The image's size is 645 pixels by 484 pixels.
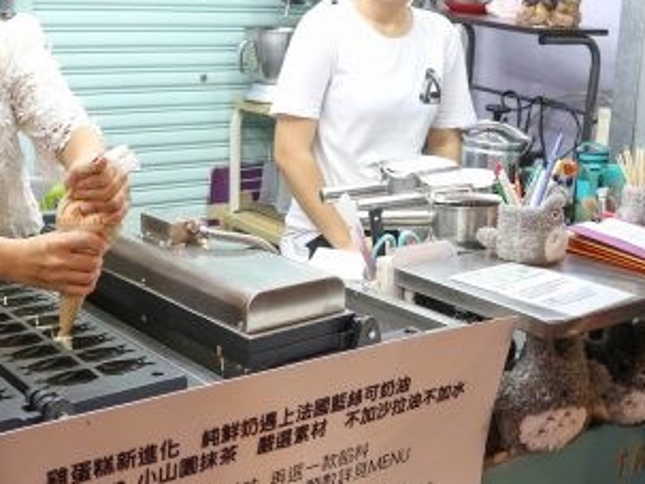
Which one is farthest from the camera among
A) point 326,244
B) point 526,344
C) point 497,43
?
point 497,43

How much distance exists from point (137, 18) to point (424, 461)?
13.0 feet

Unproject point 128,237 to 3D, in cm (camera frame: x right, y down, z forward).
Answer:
(-35, -1, 182)

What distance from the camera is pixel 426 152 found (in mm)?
3338

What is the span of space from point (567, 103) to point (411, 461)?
4.11 meters

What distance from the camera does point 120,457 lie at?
1237 mm

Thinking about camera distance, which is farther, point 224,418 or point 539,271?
point 539,271

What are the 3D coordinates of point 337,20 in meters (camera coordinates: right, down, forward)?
(0.04, -0.65, 3.02)

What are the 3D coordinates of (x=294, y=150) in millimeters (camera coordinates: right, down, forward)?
(-82, -269, 3012)

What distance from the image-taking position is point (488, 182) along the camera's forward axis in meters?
2.33

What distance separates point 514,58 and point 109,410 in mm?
4788

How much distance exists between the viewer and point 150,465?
4.17 feet

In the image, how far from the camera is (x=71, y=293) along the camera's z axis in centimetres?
153

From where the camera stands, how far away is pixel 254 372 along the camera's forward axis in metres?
1.46

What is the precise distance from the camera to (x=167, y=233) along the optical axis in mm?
1790

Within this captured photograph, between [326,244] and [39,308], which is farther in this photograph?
[326,244]

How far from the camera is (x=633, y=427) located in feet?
6.97

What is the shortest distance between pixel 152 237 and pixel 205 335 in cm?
34

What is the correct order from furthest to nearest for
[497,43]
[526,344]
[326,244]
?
[497,43]
[326,244]
[526,344]

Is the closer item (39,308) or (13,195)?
(39,308)

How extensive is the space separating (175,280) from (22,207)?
0.61 m

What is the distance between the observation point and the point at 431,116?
10.3ft

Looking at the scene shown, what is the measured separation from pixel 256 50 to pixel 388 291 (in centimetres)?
368
